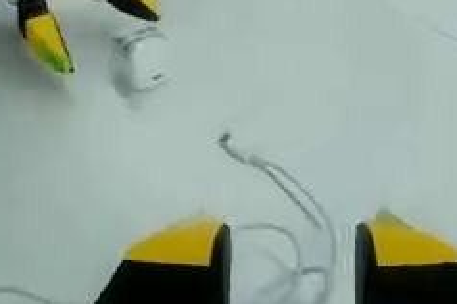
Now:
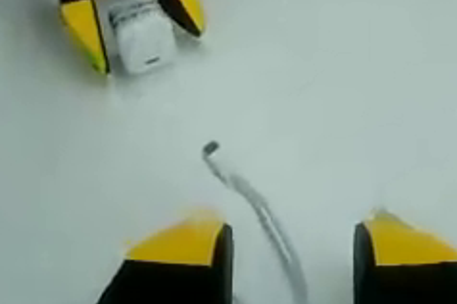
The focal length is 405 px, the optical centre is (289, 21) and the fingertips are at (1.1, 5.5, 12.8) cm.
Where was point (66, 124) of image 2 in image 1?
[44, 145]
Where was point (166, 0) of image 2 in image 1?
[126, 4]
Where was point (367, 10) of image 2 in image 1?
[318, 29]
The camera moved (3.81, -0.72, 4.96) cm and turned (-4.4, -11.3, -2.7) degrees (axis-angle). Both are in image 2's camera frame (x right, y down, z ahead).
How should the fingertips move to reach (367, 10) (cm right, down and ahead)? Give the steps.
Same point in image 1: (318, 29)
Lens distortion: small
With the camera's turn undone = (318, 29) rotated by (4.4, 11.3, 2.7) degrees = (401, 1)
Parallax in x = 401 - 367 = 34 px
Pixels from centre = 401 - 289 = 112 px
Depth = (focal length * move right - pixels from centre * move ahead) / parallax = (405 * 3.81 - 112 * 4.96) / 34 = (1543.05 - 555.52) / 34 = 987.53 / 34 = 29.0 cm
Right of the camera = (x - centre x) * depth / focal length = (367 - 289) * 29.0 / 405 = 5.6 cm
Down from the camera = (y - centre y) * depth / focal length = (10 - 21) * 29.0 / 405 = -0.8 cm
Offset = (right, down, depth) - fingertips = (5.6, -0.8, 29.0) - (1.1, 5.5, 12.8) = (4.5, -6.3, 16.2) cm
Between the fingers? no
